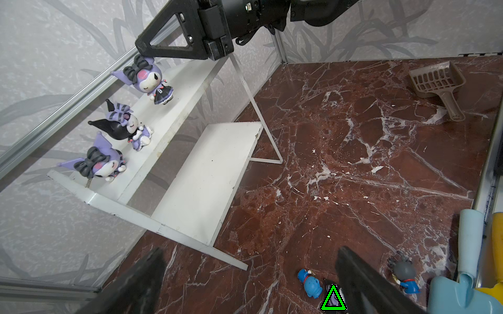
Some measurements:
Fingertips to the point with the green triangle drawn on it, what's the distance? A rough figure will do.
I estimate 31 centimetres.
